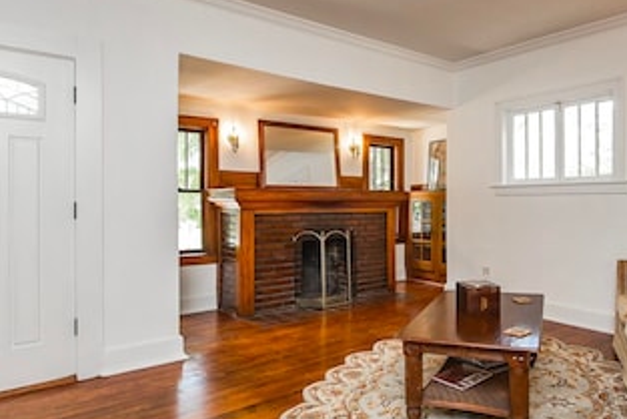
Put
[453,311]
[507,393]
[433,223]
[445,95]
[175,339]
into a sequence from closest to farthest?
[507,393] < [453,311] < [175,339] < [445,95] < [433,223]

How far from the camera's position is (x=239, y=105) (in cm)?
544

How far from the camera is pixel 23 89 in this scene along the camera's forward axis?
3268 mm

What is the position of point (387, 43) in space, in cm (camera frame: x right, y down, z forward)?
(76, -159, 455)

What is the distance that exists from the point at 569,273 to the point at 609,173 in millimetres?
946

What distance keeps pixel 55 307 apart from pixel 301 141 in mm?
3288

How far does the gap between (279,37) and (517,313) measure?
283cm

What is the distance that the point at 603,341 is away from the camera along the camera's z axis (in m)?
3.36

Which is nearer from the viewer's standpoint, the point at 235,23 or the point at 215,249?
the point at 235,23

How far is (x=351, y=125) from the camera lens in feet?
20.4

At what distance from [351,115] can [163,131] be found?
2565mm

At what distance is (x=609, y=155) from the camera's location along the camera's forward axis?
368 cm

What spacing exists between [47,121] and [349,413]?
248 centimetres

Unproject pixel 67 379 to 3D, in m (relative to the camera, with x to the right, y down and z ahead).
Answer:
(-1.42, 1.03, 3.35)

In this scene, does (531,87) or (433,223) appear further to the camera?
(433,223)

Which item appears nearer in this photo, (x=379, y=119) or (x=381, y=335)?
(x=381, y=335)

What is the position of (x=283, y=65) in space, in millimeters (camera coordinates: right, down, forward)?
(-180, -1179, 4087)

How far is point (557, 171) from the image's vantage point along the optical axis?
13.5ft

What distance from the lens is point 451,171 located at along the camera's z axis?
524cm

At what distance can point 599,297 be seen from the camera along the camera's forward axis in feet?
12.1

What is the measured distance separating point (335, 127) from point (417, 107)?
1.35 metres

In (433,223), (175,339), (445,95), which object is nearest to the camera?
(175,339)

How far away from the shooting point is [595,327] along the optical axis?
3677 millimetres
